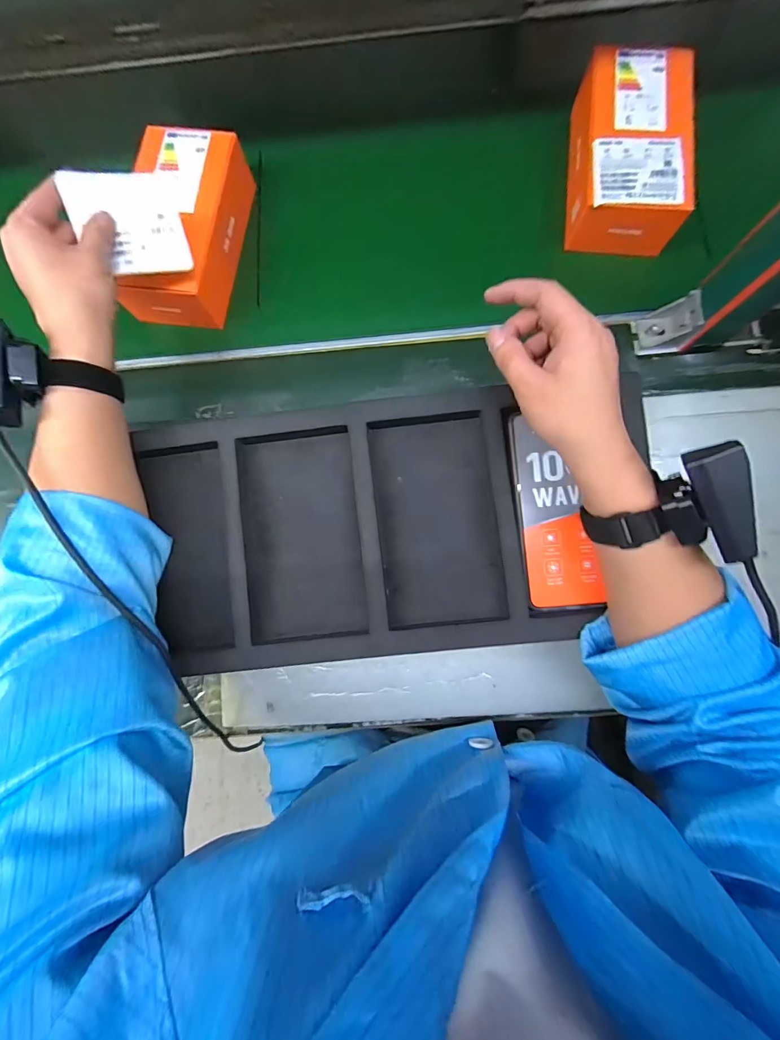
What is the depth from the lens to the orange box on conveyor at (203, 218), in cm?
41.2
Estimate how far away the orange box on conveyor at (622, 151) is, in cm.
41.6
